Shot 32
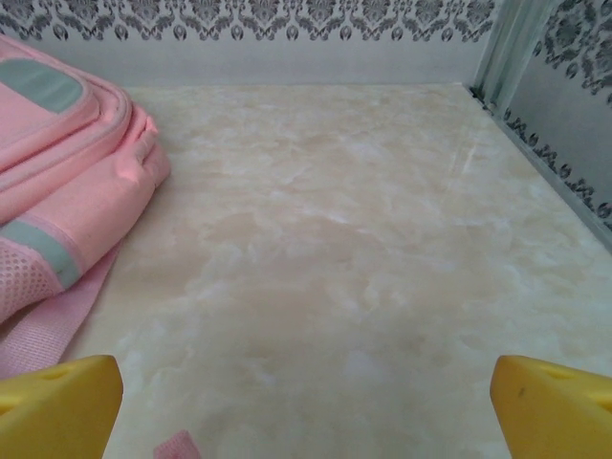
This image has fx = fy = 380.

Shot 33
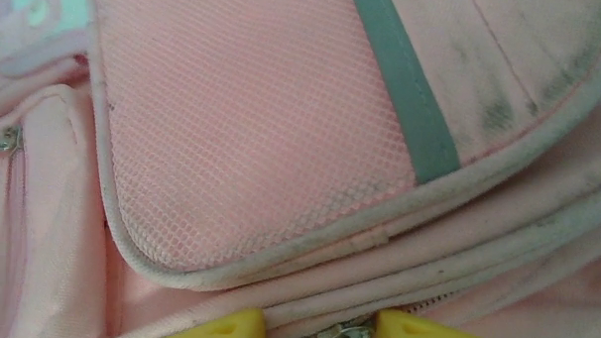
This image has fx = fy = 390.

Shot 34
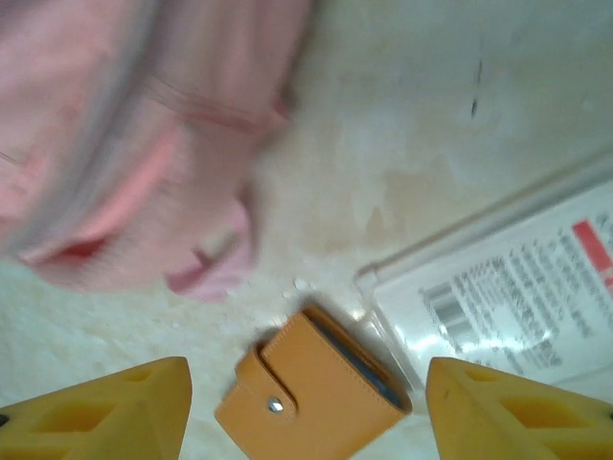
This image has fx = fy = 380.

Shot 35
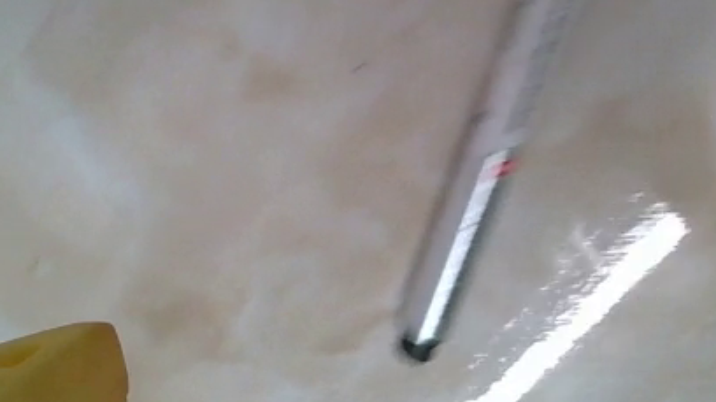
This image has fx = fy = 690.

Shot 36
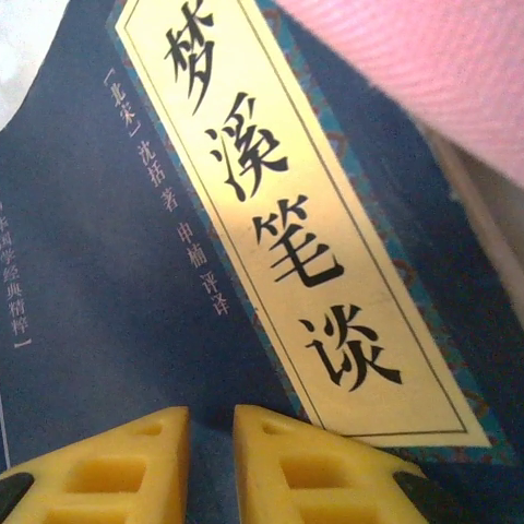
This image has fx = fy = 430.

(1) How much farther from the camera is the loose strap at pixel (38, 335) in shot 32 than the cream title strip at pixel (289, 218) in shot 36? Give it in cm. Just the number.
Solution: 11.4
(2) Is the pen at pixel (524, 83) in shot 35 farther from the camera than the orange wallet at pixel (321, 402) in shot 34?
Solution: no
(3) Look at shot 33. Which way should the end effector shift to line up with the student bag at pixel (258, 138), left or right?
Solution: left
